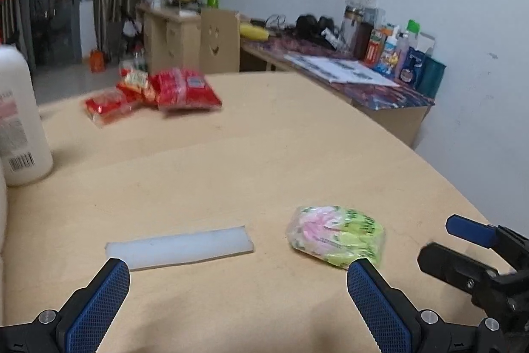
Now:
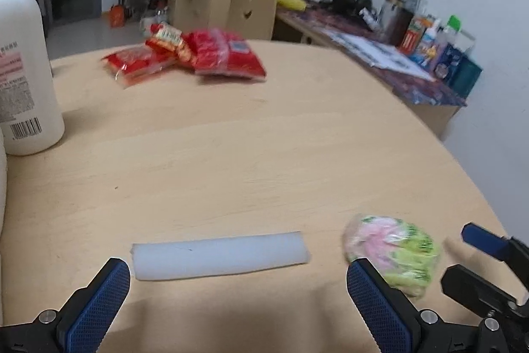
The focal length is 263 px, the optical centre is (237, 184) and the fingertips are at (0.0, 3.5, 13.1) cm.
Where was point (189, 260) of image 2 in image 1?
[152, 253]
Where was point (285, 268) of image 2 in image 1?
[233, 256]
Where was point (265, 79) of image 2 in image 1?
[222, 108]
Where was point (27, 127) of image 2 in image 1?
[23, 160]
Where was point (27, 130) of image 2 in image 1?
[22, 163]
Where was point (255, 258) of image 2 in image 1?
[207, 249]
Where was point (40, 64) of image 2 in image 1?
[31, 109]
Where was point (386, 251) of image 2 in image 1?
[329, 235]
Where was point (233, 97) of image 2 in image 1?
[194, 126]
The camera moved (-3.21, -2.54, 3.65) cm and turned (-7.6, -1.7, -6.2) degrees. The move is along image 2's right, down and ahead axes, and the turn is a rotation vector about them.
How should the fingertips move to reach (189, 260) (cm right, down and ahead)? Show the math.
Same point in image 1: (152, 253)
Lens distortion: small
Corrected for the turn = (152, 253) rotated by (7.6, 1.7, 6.2) degrees = (158, 208)
Parallax in y = 208 - 260 = -52 px
Pixels from centre = 208 - 184 = 24 px
Depth = (focal length * move down - pixels from centre * move ahead) / parallax = (263 * (-2.54) - 24 * 3.65) / (-52) = (-668.02 - 87.6) / (-52) = -755.62 / (-52) = 14.5 cm
Right of the camera ~ -2.8 cm
Down from the camera ~ 4.4 cm
From the fingertips = (right, down, depth) - fingertips = (-2.8, 4.4, 14.5) - (0.0, 3.5, 13.1) = (-2.8, 0.9, 1.4) cm
If I closed now, would that point be between the fingertips? maybe
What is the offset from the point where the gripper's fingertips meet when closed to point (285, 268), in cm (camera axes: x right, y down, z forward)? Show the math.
Same point in image 1: (233, 256)
Lens distortion: small
Corrected for the turn = (233, 256) rotated by (7.6, 1.7, 6.2) degrees = (235, 219)
Parallax in x = 235 - 285 = -50 px
Pixels from centre = 235 - 237 = -2 px
Depth = (focal length * move right - pixels from centre * move ahead) / parallax = (263 * (-3.21) - (-2) * 3.65) / (-50) = (-844.23 - (-7.3)) / (-50) = -836.93 / (-50) = 16.7 cm
Right of the camera ~ 3.2 cm
Down from the camera ~ 5.6 cm
From the fingertips = (right, down, depth) - fingertips = (3.2, 5.6, 16.7) - (0.0, 3.5, 13.1) = (3.2, 2.1, 3.6) cm
If I closed now, would that point be between the fingertips? no
